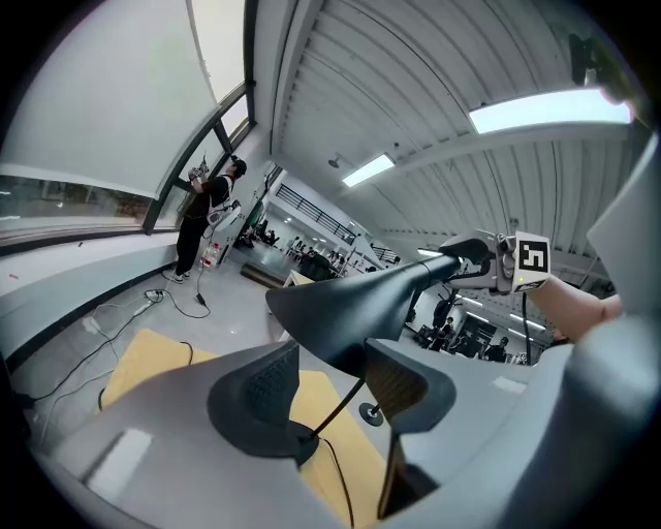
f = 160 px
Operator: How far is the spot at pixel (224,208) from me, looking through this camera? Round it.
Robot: Around 1.5m
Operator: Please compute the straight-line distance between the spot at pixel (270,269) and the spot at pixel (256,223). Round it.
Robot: Around 1.4m
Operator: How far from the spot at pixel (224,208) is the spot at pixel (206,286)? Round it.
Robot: Around 1.1m
